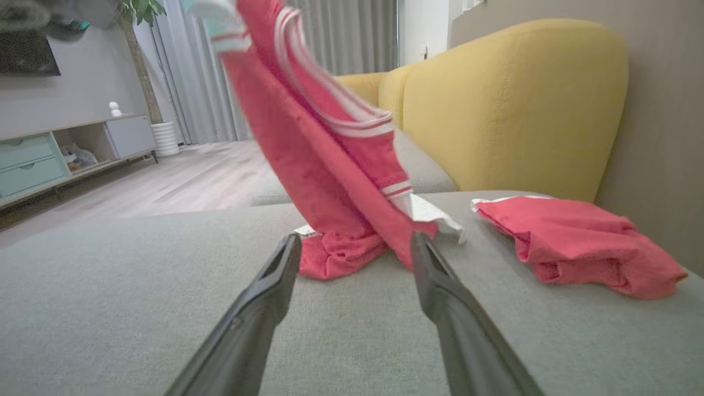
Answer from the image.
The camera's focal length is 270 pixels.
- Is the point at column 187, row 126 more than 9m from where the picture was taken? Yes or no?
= no
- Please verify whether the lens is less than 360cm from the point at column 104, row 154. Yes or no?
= yes
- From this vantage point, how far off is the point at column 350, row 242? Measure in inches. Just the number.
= 11.8
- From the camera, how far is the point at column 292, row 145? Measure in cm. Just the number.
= 28.1
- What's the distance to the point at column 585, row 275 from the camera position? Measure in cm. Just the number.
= 25.6
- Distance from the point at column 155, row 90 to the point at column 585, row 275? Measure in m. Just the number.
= 4.210
